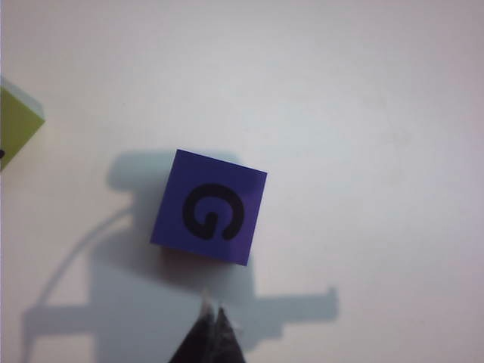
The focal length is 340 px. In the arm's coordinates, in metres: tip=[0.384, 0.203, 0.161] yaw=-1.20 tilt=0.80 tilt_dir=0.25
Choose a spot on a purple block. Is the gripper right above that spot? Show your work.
Purple block: at (209, 209)
Where the gripper would land: (207, 285)
Error right in the picture ≈ -0.002 m
Error up in the picture ≈ 0.041 m
Picture right, in the arm's axes = (cos(yaw), sin(yaw)) = (cos(-1.20), sin(-1.20)) = (0.362, -0.932)
Picture up, in the arm's axes = (-sin(yaw), cos(yaw)) = (0.932, 0.362)
Move = error right × picture right + error up × picture up = -0.002 × (0.362, -0.932) + 0.041 × (0.932, 0.362) = (0.037, 0.017) m
Goal = tip + move = (0.384, 0.203) + (0.037, 0.017) = (0.421, 0.220) m
Length of the move = √(0.037² + 0.017²) = 0.041 m
Lined up (within 0.02 m)? 0.041 ≥ 0.02, so no
